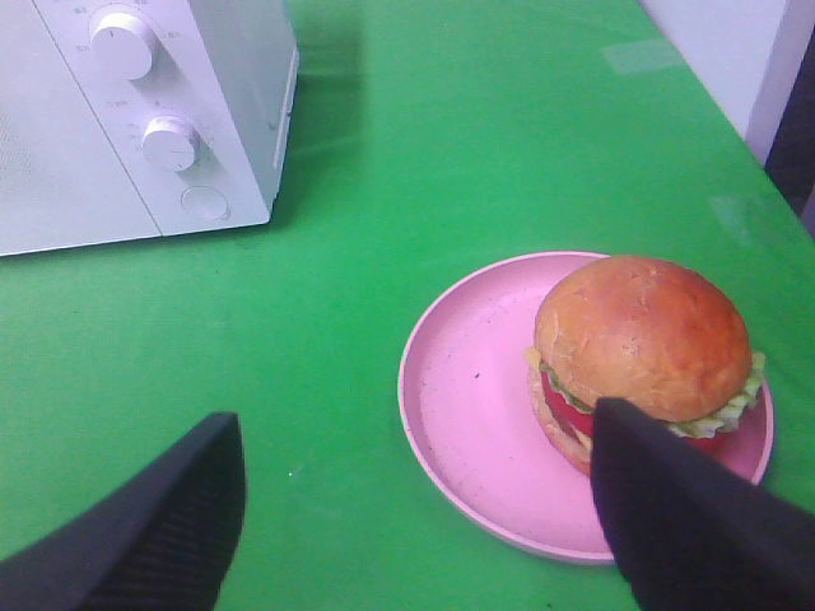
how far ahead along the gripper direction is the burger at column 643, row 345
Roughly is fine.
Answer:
7 in
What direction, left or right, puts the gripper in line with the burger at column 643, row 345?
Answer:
right
